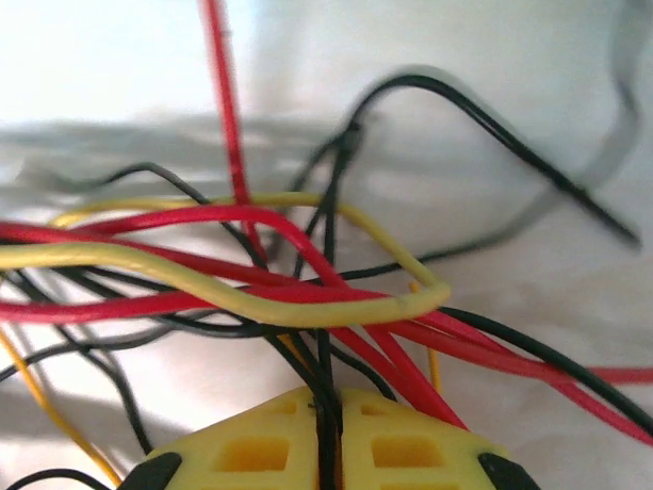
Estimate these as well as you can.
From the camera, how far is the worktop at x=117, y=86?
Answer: roughly 10 centimetres
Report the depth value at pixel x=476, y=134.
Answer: roughly 9 centimetres
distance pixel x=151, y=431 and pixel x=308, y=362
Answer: roughly 5 centimetres
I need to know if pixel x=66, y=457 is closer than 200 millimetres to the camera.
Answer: yes
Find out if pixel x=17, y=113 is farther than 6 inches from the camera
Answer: no
